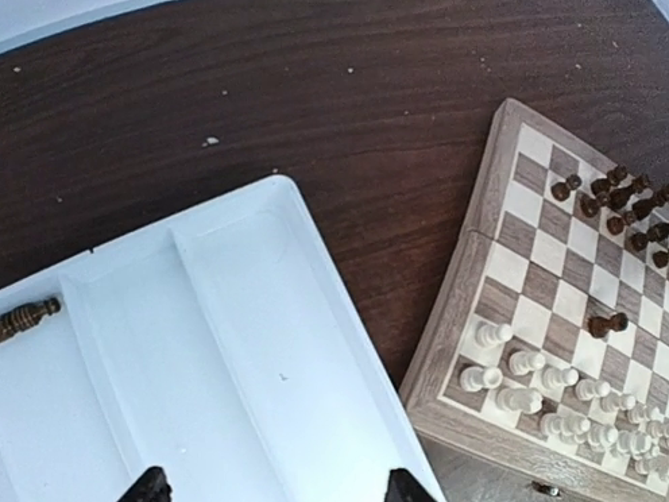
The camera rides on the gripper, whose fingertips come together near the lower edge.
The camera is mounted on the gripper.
- How far in front of the tool tip does the board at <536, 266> sit along the gripper's axis, ignoring sideways offset? Reply in plain English.
- About 20.7 cm.
- aligned with the white tray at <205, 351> within 4.4 cm? (Y/N)
- N
- Whether the dark pawn at <602, 327> is to the gripper's right. (Y/N)
- Y
